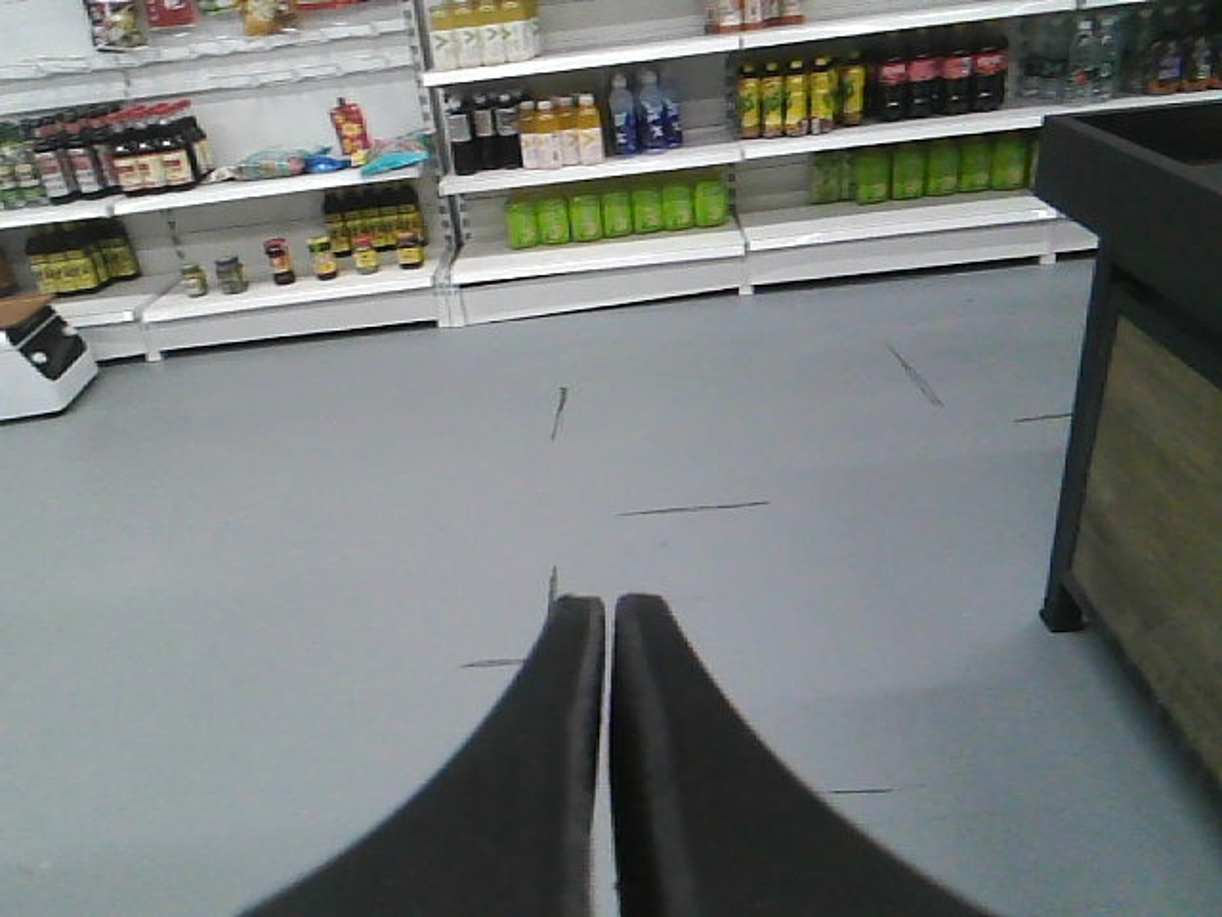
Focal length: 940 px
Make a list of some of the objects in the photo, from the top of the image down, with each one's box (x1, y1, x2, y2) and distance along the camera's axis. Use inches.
- white metal shelf: [420, 34, 739, 88]; 106.5 in
- yellow bottle: [577, 94, 605, 164]; 108.7 in
- white metal shelf: [439, 128, 741, 195]; 113.1 in
- green bottle: [991, 132, 1029, 191]; 116.1 in
- green bottle: [959, 136, 993, 193]; 116.4 in
- green bottle: [926, 138, 960, 197]; 116.5 in
- green bottle: [892, 141, 926, 201]; 116.8 in
- green bottle: [853, 147, 892, 204]; 117.5 in
- green bottle: [693, 170, 729, 227]; 117.8 in
- green bottle: [661, 176, 695, 231]; 118.6 in
- green bottle: [632, 180, 664, 233]; 118.8 in
- green bottle: [600, 185, 632, 239]; 117.7 in
- white metal shelf: [739, 191, 1060, 252]; 115.9 in
- green bottle: [569, 191, 603, 243]; 117.8 in
- green bottle: [537, 191, 571, 245]; 117.7 in
- green bottle: [506, 195, 540, 250]; 118.4 in
- white metal shelf: [451, 222, 745, 287]; 118.2 in
- white metal shelf: [143, 256, 437, 325]; 116.1 in

